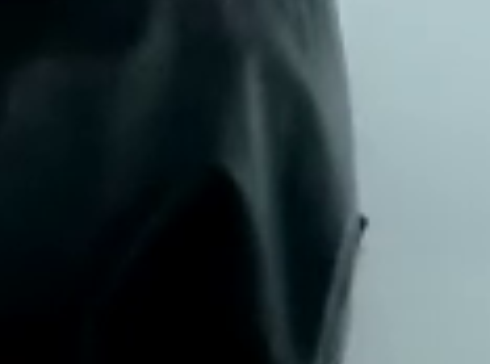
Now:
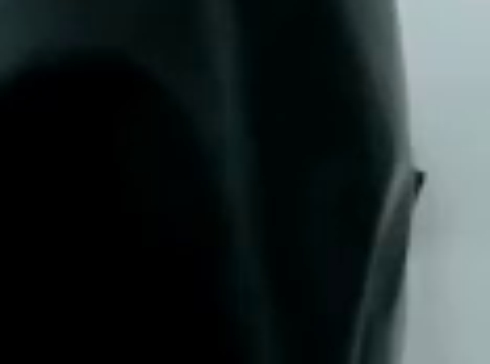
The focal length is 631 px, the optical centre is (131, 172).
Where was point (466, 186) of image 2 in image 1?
[422, 199]
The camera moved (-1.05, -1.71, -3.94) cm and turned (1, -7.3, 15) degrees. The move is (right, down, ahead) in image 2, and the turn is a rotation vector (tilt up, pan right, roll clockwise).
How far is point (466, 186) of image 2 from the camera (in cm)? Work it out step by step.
Same point in image 1: (422, 199)
Lens distortion: too large to triangulate
Depth by eye ~ 18.5 cm
